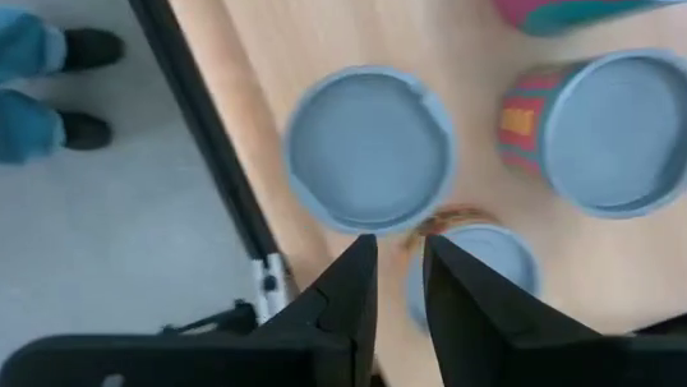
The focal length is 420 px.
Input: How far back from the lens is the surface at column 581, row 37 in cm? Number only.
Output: 19.5
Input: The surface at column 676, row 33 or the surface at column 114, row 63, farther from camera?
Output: surface at column 114, row 63
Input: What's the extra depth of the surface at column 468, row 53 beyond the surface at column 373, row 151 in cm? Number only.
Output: 3.7
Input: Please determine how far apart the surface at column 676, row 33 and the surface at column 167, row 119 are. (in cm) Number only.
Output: 108.7
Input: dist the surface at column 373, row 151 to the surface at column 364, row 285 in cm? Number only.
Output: 9.2
